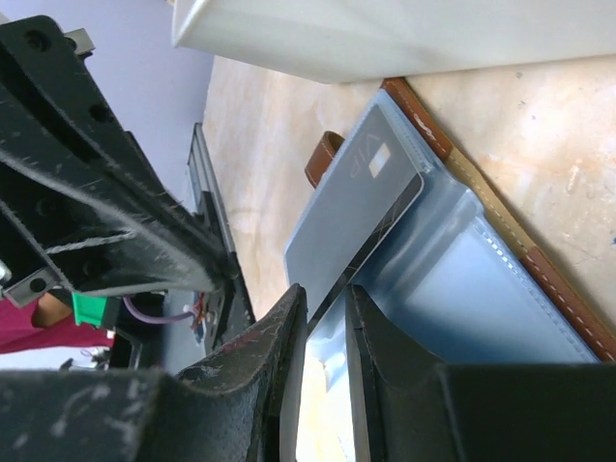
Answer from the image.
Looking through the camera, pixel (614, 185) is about 8.5 cm away.
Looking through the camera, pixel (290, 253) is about 19.2 cm away.
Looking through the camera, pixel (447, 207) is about 12.0 cm away.
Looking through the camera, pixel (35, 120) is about 15.4 cm away.
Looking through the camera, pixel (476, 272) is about 11.0 cm away.
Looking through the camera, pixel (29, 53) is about 15.9 cm away.
